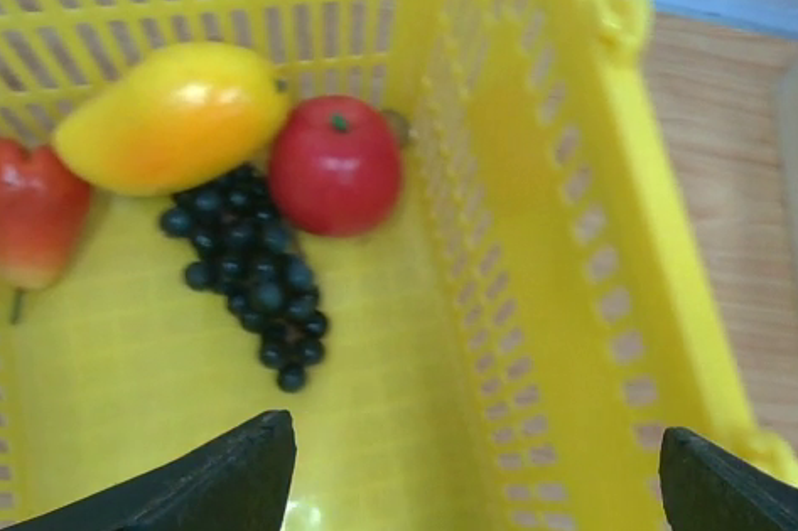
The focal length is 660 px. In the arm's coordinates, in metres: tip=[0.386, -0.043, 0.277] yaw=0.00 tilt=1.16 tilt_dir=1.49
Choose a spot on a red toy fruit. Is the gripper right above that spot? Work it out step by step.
Red toy fruit: at (334, 167)
Going straight down, the gripper lands at: (404, 499)
Error right in the picture ~ -0.051 m
Error up in the picture ~ 0.170 m
Picture right, in the arm's axes = (cos(yaw), sin(yaw)) = (cos(0.00), sin(0.00)) = (1.000, 0.000)
Picture up, in the arm's axes = (-sin(yaw), cos(yaw)) = (0.000, 1.000)
Move = error right * picture right + error up * picture up = -0.051 * (1.000, 0.000) + 0.170 * (0.000, 1.000) = (-0.051, 0.170) m
New position = tip + move = (0.386, -0.043) + (-0.051, 0.170) = (0.335, 0.127) m
Length of the move = sqrt((-0.051)**2 + 0.170**2) = 0.177 m
Lined up (within 0.02 m)? 0.177 >= 0.02, so no
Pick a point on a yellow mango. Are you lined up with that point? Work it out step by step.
Yellow mango: at (199, 105)
Going straight down, the gripper lands at: (404, 499)
Error right in the picture ~ -0.116 m
Error up in the picture ~ 0.180 m
Picture right, in the arm's axes = (cos(yaw), sin(yaw)) = (cos(0.00), sin(0.00)) = (1.000, 0.000)
Picture up, in the arm's axes = (-sin(yaw), cos(yaw)) = (0.000, 1.000)
Move = error right * picture right + error up * picture up = -0.116 * (1.000, 0.000) + 0.180 * (0.000, 1.000) = (-0.116, 0.180) m
New position = tip + move = (0.386, -0.043) + (-0.116, 0.180) = (0.270, 0.137) m
Length of the move = sqrt((-0.116)**2 + 0.180**2) = 0.214 m
Lined up (within 0.02 m)? 0.214 >= 0.02, so no
